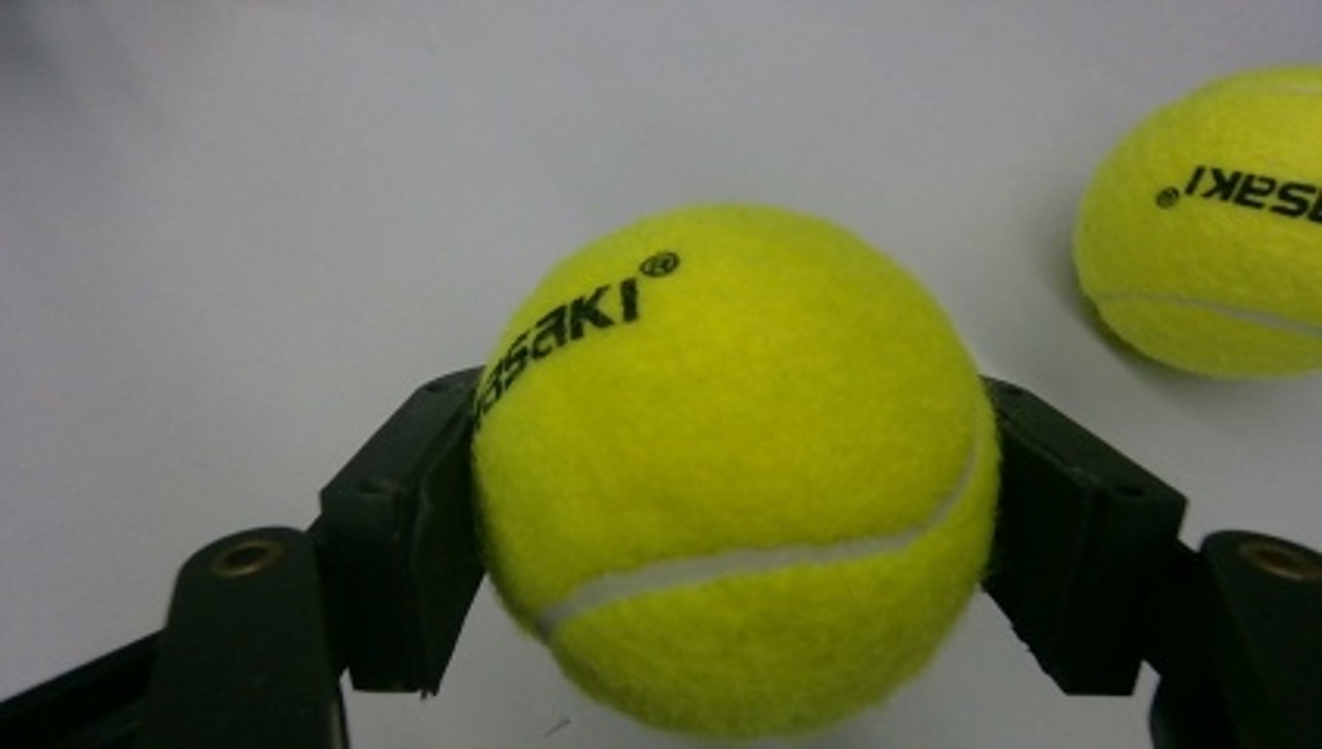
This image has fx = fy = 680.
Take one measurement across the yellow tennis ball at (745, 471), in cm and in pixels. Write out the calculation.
True size ≈ 5.8 cm
Edges: (475, 471), (996, 471)
Size in the image = 996 - 475 = 521 px
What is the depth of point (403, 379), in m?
0.18
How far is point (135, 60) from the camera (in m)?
0.22
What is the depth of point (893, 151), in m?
0.20
